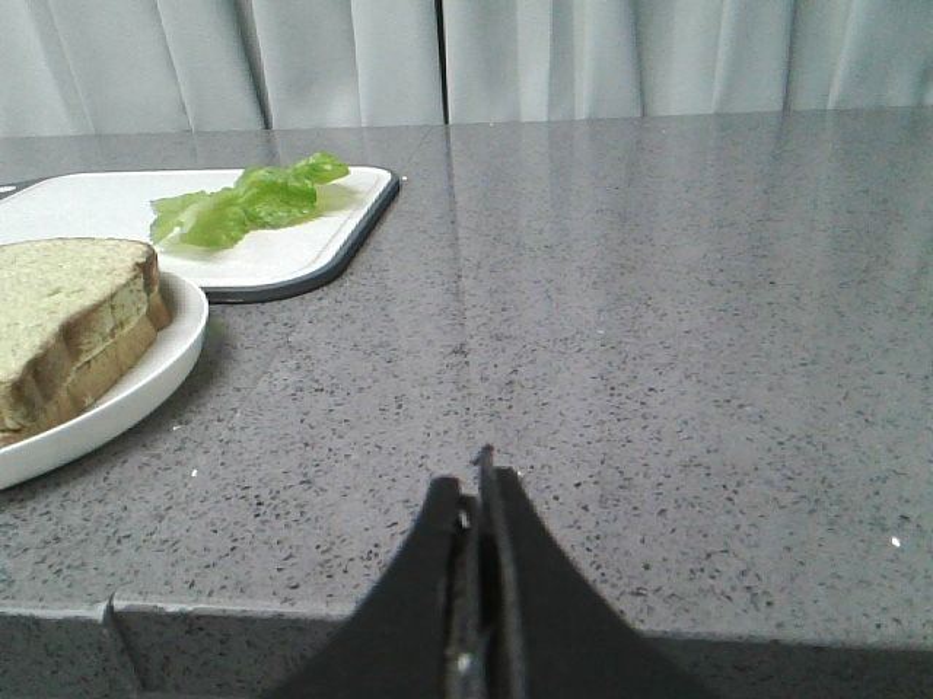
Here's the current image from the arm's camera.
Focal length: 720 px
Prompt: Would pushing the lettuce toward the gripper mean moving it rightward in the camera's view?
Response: yes

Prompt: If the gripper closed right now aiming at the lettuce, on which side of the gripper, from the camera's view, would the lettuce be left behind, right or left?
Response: left

